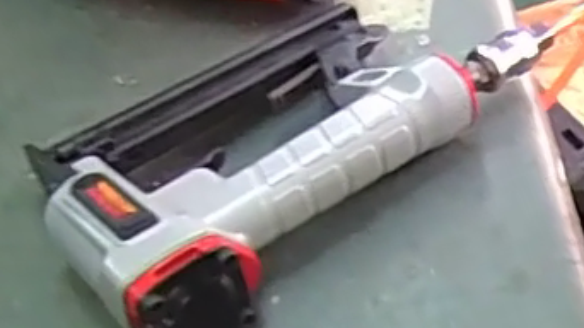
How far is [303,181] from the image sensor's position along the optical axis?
0.397 meters

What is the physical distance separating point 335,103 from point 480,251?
0.110 metres

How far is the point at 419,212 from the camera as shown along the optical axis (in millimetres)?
420

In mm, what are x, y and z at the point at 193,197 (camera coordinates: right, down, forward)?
(-39, 13, 393)

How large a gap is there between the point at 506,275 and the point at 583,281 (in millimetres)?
31

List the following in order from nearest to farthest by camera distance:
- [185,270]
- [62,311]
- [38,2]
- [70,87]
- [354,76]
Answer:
[185,270], [62,311], [354,76], [70,87], [38,2]

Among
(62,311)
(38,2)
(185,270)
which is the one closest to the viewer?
(185,270)

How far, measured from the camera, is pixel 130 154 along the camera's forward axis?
0.441 metres

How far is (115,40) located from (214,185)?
0.578ft

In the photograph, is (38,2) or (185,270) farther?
(38,2)

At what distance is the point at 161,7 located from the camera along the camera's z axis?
569 mm

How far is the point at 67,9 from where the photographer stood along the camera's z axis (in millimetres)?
578

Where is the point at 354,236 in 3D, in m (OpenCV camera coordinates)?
(0.027, 0.031, 0.416)

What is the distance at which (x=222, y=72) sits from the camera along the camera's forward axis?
46.8 centimetres

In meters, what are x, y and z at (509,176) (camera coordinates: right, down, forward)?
(0.098, 0.006, 0.426)

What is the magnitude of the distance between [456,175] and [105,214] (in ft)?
0.517

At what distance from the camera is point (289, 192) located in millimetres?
395

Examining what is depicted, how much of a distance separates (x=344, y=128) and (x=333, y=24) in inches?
3.80

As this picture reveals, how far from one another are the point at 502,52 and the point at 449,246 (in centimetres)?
11.2

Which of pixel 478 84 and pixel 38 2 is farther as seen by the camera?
pixel 38 2

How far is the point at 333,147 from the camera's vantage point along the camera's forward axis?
404mm

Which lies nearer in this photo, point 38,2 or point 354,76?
point 354,76

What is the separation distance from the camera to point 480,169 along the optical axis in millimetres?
432
